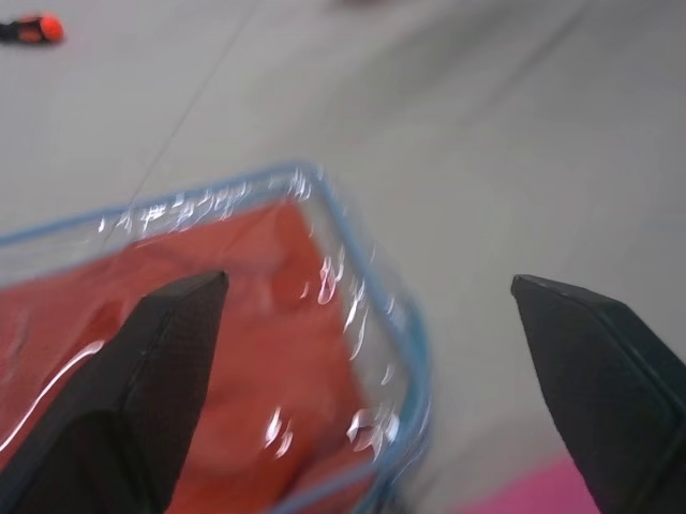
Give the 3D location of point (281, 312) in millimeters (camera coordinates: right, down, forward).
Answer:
(-28, 24, 190)

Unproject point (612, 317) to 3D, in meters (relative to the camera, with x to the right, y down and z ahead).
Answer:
(0.045, 0.010, 0.070)

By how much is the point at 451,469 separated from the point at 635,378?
0.110 metres

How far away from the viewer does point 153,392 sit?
0.063 meters

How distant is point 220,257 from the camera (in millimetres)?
220

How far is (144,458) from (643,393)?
7.3 cm

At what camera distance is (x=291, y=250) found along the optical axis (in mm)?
216

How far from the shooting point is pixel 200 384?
0.269ft

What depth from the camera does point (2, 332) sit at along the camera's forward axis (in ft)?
0.707

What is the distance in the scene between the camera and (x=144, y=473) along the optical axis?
0.201ft

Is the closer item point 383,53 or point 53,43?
point 383,53

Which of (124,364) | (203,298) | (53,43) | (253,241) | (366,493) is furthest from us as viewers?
(53,43)

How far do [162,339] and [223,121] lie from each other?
295mm

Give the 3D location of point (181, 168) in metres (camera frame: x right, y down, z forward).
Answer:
(-0.114, -0.064, 0.297)

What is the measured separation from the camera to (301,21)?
0.406 m

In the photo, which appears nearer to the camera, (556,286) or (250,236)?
(556,286)

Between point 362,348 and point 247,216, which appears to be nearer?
point 362,348

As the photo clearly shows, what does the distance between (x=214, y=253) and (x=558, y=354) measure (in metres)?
0.181

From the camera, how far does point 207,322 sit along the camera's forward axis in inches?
3.45

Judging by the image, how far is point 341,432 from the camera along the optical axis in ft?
0.509

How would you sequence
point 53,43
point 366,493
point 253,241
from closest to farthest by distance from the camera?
point 366,493 → point 253,241 → point 53,43

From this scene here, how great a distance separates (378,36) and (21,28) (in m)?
0.426
